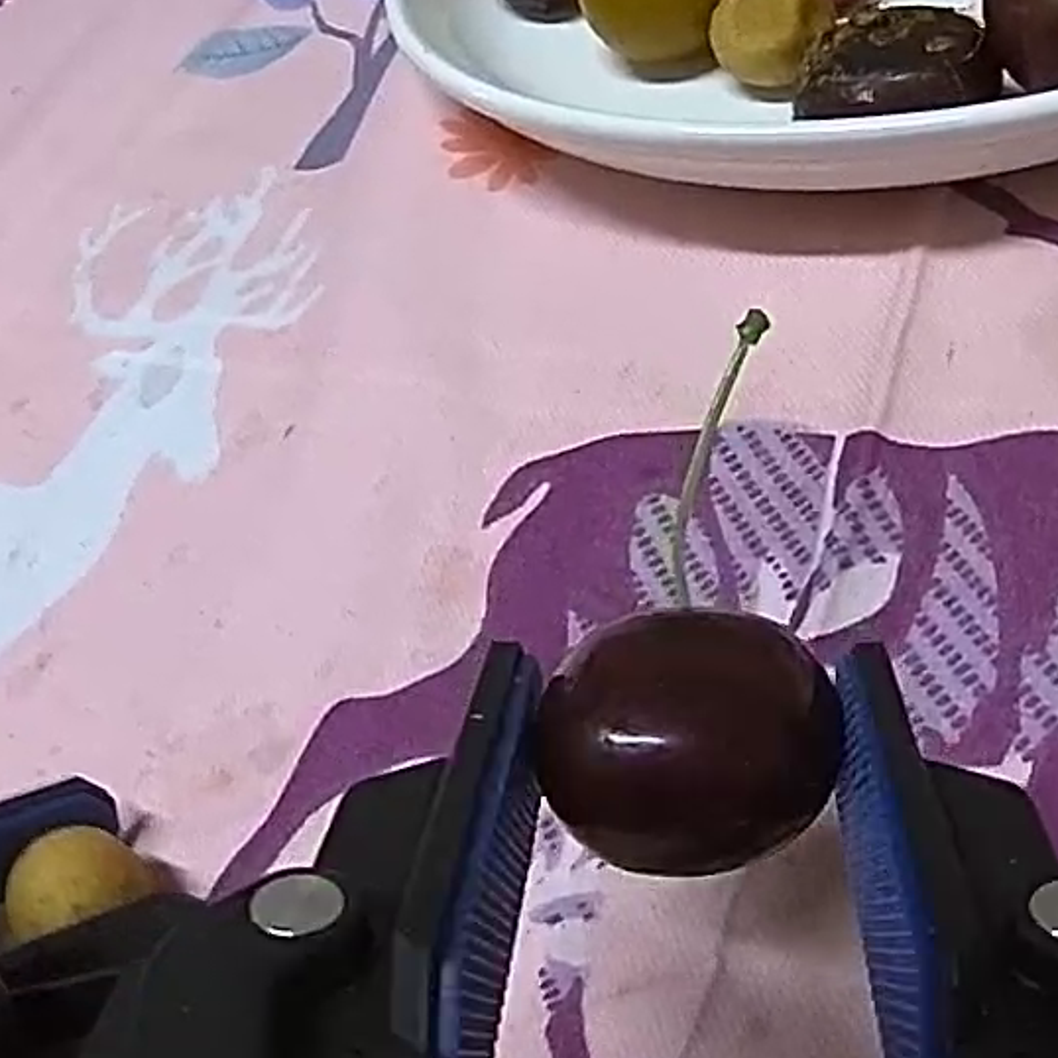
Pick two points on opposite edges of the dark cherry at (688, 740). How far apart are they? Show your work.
Real size ≈ 2.7 cm
Edges: (688, 610), (688, 876)
Size in the image = 876 − 610 = 266 px
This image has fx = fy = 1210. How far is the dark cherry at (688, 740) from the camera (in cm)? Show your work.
Depth = focal length × real size ÷ size in the image = 1210 × 2.7 ÷ 266 = 12.3 cm
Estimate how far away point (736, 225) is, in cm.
24.2
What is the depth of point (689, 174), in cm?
22.6
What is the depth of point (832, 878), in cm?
15.3
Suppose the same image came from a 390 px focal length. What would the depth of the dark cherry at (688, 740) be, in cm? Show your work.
Depth = focal length × real size ÷ size in the image = 390 × 2.7 ÷ 266 = 4.0 cm
